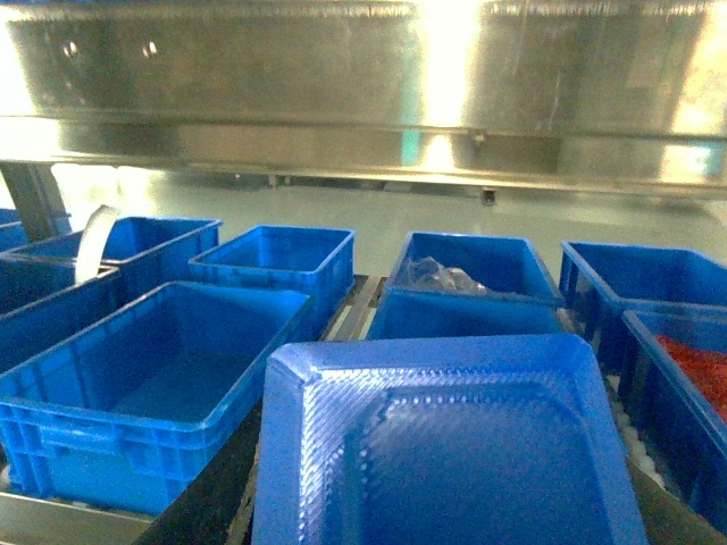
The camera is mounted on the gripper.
**Find the depth of the point at (199, 430). (Unit: cm) Round it. Leave out the unit.**
50

**Of the point at (60, 239) and the point at (529, 396), is the latter farther from the camera? Yes or no?**
No

**So how far away from us is the point at (16, 446) in this picture (cm)? Round it. Leave out the unit.**
56

**is the point at (193, 267) further away than 200 centimeters from cam
Yes or no?**
No

**The point at (537, 382) is how far from the camera (cm)? Round it. Leave out the unit.**
6

